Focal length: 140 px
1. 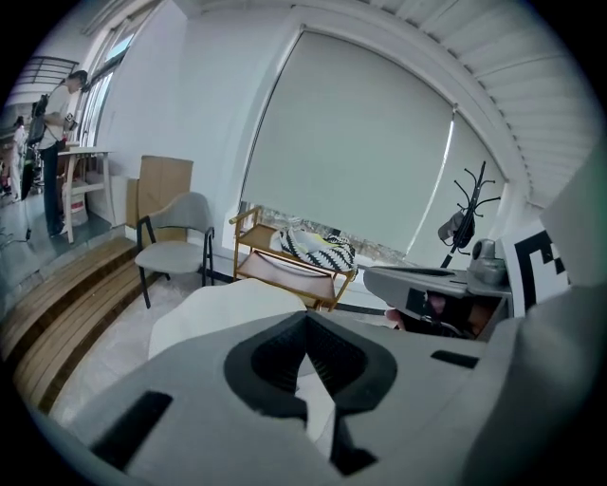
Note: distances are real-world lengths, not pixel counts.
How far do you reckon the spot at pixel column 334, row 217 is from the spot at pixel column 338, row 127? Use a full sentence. Measured in 3D, the distance from the spot at pixel column 334, row 217 to the spot at pixel column 338, row 127 is 75.1 cm.
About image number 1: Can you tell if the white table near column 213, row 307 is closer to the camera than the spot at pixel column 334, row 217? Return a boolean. true
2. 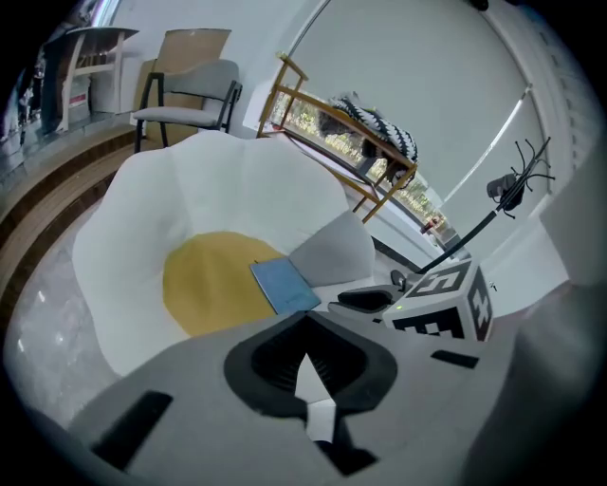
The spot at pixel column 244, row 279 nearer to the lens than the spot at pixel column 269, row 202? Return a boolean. true
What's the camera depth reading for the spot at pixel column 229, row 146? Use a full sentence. The spot at pixel column 229, row 146 sits 40.0 cm from the camera.
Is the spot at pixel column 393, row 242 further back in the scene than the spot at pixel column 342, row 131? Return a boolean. true
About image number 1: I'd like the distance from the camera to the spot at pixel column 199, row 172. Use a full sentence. The depth at the spot at pixel column 199, row 172 is 87.5 cm.
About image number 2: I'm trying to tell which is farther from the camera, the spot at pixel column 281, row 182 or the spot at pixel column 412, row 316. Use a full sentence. Looking at the spot at pixel column 281, row 182 and the spot at pixel column 412, row 316, the one further back is the spot at pixel column 281, row 182.
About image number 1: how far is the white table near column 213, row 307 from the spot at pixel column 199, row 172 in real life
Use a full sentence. The actual distance between the spot at pixel column 199, row 172 and the white table near column 213, row 307 is close to 95.1 cm.
